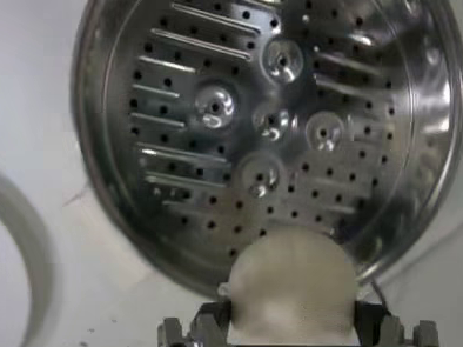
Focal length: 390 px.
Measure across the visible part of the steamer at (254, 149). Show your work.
Actual size ≈ 28.7 cm
Opposite edges: (80, 149), (462, 149)
Size in pixels = 462 - 80 = 382 px
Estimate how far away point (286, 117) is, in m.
0.35
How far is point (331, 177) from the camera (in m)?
0.37
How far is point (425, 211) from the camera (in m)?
0.32
